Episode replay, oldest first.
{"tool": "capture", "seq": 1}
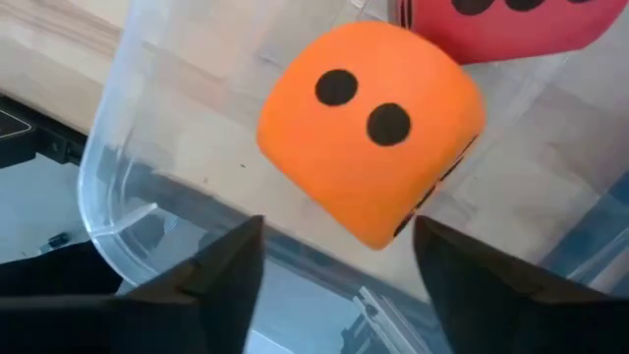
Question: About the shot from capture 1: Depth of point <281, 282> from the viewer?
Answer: 28.5 cm

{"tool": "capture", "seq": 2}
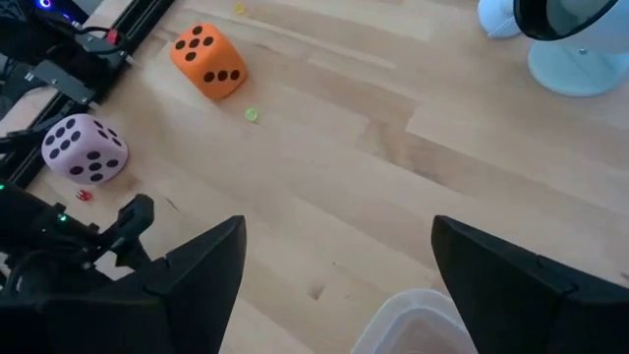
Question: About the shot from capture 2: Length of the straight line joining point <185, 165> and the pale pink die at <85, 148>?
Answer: 13.5 cm

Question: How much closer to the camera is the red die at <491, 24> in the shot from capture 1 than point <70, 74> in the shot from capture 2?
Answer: 43.8 cm

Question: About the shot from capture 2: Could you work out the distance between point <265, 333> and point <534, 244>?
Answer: 30.7 cm

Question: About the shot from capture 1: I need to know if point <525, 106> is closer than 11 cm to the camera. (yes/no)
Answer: no

